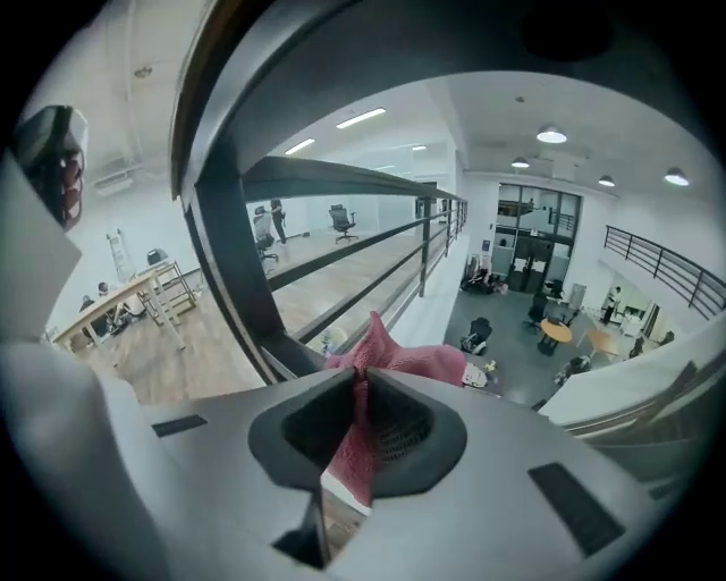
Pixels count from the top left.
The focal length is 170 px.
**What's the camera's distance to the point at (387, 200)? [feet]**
15.3 feet.

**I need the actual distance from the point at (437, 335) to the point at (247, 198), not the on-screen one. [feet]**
3.9 feet.

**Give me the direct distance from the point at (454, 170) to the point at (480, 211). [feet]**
12.0 feet.

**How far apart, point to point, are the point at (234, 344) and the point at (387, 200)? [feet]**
16.1 feet.

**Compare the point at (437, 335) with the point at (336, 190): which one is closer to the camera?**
The point at (336, 190).

